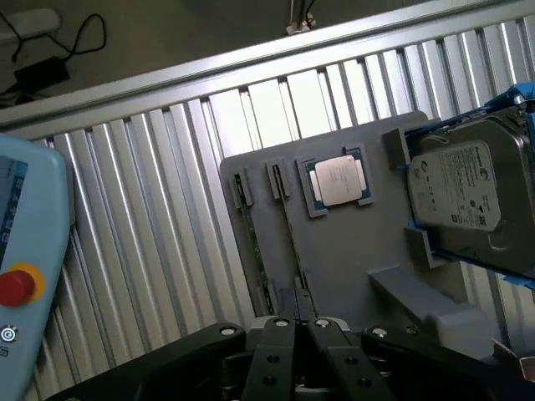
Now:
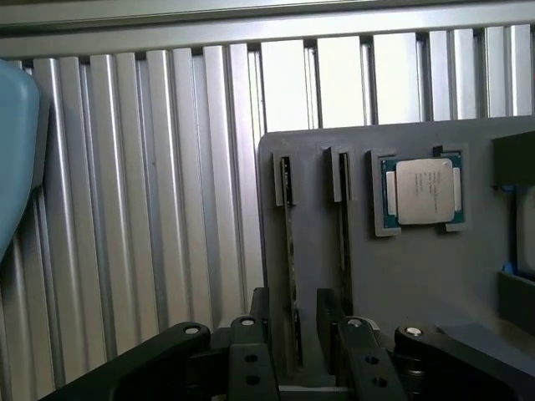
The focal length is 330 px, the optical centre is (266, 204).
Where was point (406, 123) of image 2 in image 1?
[318, 134]
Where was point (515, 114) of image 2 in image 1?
[398, 113]
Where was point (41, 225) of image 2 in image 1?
[78, 251]
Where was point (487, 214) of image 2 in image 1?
[389, 188]
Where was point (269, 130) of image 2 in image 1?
[225, 156]
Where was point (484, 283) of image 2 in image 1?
[396, 237]
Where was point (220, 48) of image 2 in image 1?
[181, 105]
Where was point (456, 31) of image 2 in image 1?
[344, 63]
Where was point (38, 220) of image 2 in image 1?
[75, 249]
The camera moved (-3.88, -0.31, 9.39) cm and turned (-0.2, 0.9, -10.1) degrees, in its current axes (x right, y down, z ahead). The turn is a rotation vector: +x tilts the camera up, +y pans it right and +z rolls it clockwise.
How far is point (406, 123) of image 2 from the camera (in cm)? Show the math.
In image 1: (318, 134)
Lens distortion: small
Corrected for the turn = (318, 134) rotated by (0.2, -0.9, 10.1) degrees = (324, 143)
Disparity in x = 324 - 406 = -82 px
Pixels from centre = 324 - 266 = 58 px
Depth = (focal length * move right - pixels from centre * move ahead) / disparity = (330 * (-3.88) - 58 * 9.39) / (-82) = (-1280.4 - 544.62) / (-82) = -1825.02 / (-82) = 22.3 cm
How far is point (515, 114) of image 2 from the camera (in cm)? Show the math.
In image 1: (398, 113)
Lens distortion: small
Corrected for the turn = (398, 113) rotated by (0.2, -0.9, 10.1) degrees = (406, 136)
Disparity in x = 406 - 515 = -109 px
Pixels from centre = 406 - 266 = 140 px
Depth = (focal length * move right - pixels from centre * move ahead) / disparity = (330 * (-3.88) - 140 * 9.39) / (-109) = (-1280.4 - 1314.6) / (-109) = -2595 / (-109) = 23.8 cm
